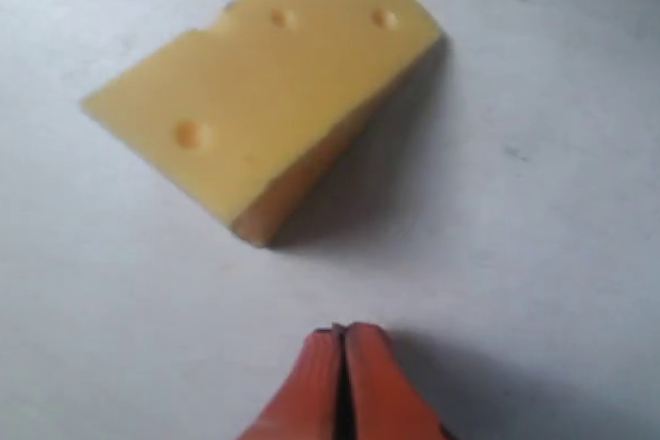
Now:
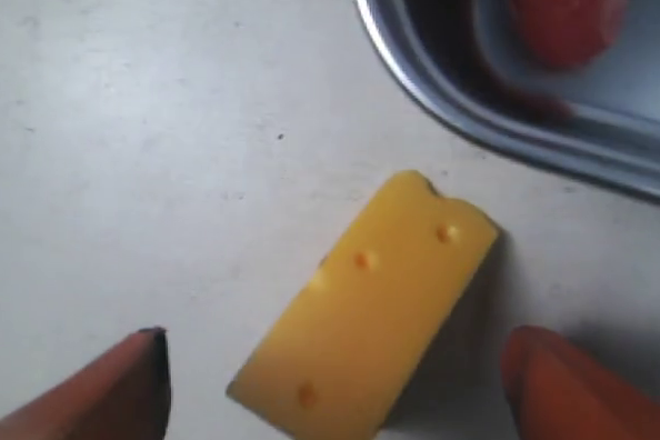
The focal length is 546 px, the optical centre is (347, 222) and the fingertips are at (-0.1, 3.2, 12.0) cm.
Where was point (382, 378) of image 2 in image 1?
[285, 137]
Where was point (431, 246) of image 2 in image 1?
[365, 26]
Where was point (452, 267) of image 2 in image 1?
[383, 52]
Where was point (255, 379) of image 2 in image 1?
[119, 101]
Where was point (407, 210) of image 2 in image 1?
out of view
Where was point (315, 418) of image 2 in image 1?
[193, 158]
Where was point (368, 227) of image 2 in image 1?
out of view
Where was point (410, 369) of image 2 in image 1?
[319, 135]
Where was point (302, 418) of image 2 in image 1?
[177, 156]
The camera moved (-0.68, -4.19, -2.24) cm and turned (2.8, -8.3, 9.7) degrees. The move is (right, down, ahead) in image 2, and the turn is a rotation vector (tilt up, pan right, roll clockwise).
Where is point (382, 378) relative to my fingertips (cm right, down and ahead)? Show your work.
Match in image 1: (285, 137)
Lens distortion: small
Corrected for the turn = (285, 137) rotated by (-2.8, 8.3, -9.7) degrees = (353, 169)
Parallax in y = 169 - 378 = -209 px
Pixels from centre = 169 - 222 = -53 px
Depth = (focal length × move down - pixels from centre × move ahead) / parallax = (546 × (-4.19) - (-53) × (-2.24)) / (-209) = (-2287.74 - 118.72) / (-209) = -2406.46 / (-209) = 11.5 cm
Right of the camera = (x - centre x) × depth / focal length = (382 - 347) × 11.5 / 546 = 0.7 cm
Down from the camera = (y - centre y) × depth / focal length = (378 - 222) × 11.5 / 546 = 3.3 cm
Offset = (right, down, depth) - fingertips = (0.7, 3.3, 11.5) - (-0.1, 3.2, 12.0) = (0.8, 0.1, -0.5) cm
Between the fingers? yes
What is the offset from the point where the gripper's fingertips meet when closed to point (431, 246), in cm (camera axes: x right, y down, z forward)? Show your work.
Match in image 1: (365, 26)
Lens distortion: small
Corrected for the turn = (365, 26) rotated by (-2.8, 8.3, -9.7) degrees = (413, 47)
Parallax in y = 47 - 246 = -199 px
Pixels from centre = 47 - 222 = -175 px
Depth = (focal length × move down - pixels from centre × move ahead) / parallax = (546 × (-4.19) - (-175) × (-2.24)) / (-199) = (-2287.74 - 392) / (-199) = -2679.74 / (-199) = 13.5 cm
Right of the camera = (x - centre x) × depth / focal length = (431 - 347) × 13.5 / 546 = 2.1 cm
Down from the camera = (y - centre y) × depth / focal length = (246 - 222) × 13.5 / 546 = 0.6 cm
Offset = (right, down, depth) - fingertips = (2.1, 0.6, 13.5) - (-0.1, 3.2, 12.0) = (2.2, -2.6, 1.5) cm
Between the fingers? no
